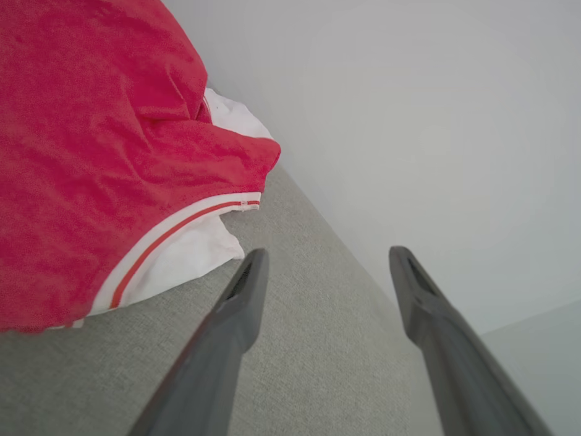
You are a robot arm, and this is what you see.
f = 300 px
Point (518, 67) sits 16.5 in from the camera.
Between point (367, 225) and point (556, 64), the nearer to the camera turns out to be point (556, 64).
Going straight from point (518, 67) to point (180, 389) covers 23.0 in.
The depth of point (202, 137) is 9.8 in.
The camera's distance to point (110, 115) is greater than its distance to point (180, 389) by 5.0 in.
